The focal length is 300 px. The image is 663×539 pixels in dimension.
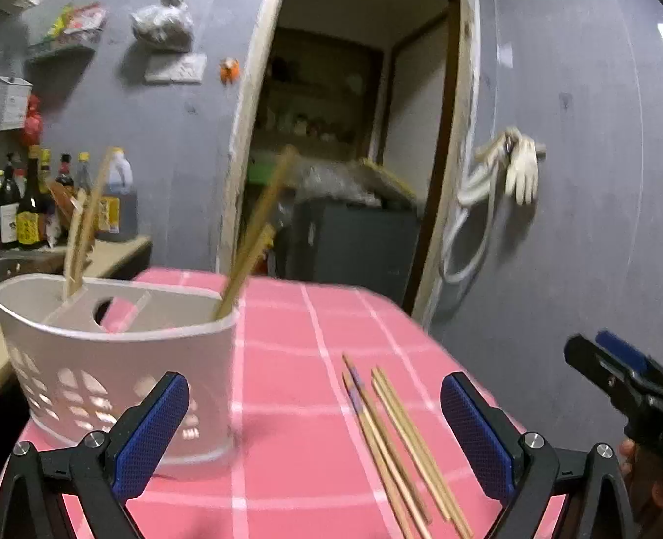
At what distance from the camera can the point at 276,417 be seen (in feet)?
0.826

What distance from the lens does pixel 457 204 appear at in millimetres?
888

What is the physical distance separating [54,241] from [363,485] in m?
0.869

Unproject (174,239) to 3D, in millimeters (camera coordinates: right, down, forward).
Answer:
(-453, -95, 790)

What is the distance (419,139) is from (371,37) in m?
1.048

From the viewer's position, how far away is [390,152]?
1.839 m

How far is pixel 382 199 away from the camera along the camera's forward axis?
56.93 inches

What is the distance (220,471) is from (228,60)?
35.45 inches

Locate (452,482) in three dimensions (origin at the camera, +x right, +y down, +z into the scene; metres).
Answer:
(0.110, 0.181, 0.199)

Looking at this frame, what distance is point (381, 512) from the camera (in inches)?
6.64

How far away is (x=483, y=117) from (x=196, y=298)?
44.38 inches

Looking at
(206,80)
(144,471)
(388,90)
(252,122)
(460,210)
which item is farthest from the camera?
(388,90)

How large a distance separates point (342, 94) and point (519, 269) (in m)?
1.811

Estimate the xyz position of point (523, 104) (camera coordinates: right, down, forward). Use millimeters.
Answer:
(661, -570, 758)

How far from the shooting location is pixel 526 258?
0.783 metres

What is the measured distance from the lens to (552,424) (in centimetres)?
57.2

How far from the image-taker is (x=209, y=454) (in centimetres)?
17.4

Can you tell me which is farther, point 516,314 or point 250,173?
point 250,173

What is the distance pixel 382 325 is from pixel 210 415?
1.123 feet

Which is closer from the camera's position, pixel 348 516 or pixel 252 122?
pixel 348 516

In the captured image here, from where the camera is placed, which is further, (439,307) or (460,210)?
(439,307)

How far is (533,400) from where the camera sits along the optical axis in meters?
0.662

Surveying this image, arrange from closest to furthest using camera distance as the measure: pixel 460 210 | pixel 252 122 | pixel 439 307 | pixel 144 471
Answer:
pixel 144 471, pixel 252 122, pixel 460 210, pixel 439 307
